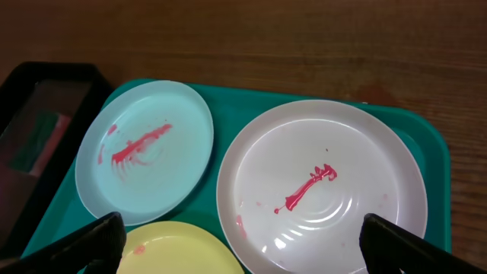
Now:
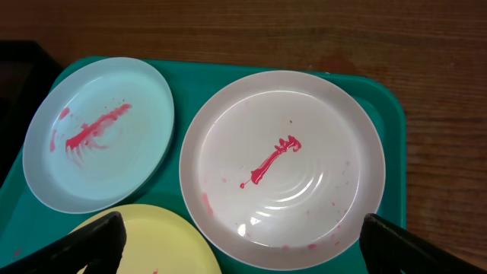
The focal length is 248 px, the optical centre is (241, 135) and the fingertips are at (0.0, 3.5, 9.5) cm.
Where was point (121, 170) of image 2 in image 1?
[161, 187]
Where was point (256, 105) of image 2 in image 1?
[293, 132]
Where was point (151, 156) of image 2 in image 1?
[190, 176]
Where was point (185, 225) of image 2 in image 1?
[219, 246]
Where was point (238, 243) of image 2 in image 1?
[270, 268]
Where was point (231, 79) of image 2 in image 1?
[270, 105]
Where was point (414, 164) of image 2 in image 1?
[459, 203]
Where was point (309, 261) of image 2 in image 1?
out of view
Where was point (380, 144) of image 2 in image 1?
[422, 179]
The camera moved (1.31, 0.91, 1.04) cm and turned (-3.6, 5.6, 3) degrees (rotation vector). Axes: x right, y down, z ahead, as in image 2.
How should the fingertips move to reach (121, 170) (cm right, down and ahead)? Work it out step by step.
Match in image 1: (161, 187)
Lens distortion: small
Without the rotation = (161, 187) rotated by (3.6, -5.6, -3) degrees = (137, 177)
Disparity in x = 137 - 121 = 16 px
Pixels from centre = 137 - 241 = -104 px
Depth = (focal length * move right - pixels from centre * move ahead) / disparity = (248 * 1.31 - (-104) * 1.04) / 16 = (324.88 - (-108.16)) / 16 = 433.04 / 16 = 27.1 cm
Right of the camera = (x - centre x) * depth / focal length = (121 - 241) * 27.1 / 248 = -13.1 cm
Down from the camera = (y - centre y) * depth / focal length = (170 - 135) * 27.1 / 248 = 3.8 cm
From the fingertips = (right, down, depth) - fingertips = (-13.1, 3.8, 27.1) - (0.0, 3.5, 9.5) = (-13.1, 0.3, 17.6) cm
If I closed now, would that point be between the fingertips? no
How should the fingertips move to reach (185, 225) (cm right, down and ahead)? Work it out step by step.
Match in image 1: (219, 246)
Lens distortion: small
Without the rotation = (219, 246) rotated by (3.6, -5.6, -3) degrees = (201, 231)
Disparity in x = 201 - 185 = 16 px
Pixels from centre = 201 - 241 = -40 px
Depth = (focal length * move right - pixels from centre * move ahead) / disparity = (248 * 1.31 - (-40) * 1.04) / 16 = (324.88 - (-41.6)) / 16 = 366.48 / 16 = 22.9 cm
Right of the camera = (x - centre x) * depth / focal length = (185 - 241) * 22.9 / 248 = -5.2 cm
Down from the camera = (y - centre y) * depth / focal length = (225 - 135) * 22.9 / 248 = 8.3 cm
From the fingertips = (right, down, depth) - fingertips = (-5.2, 8.3, 22.9) - (0.0, 3.5, 9.5) = (-5.2, 4.8, 13.4) cm
If I closed now, would that point be between the fingertips? no
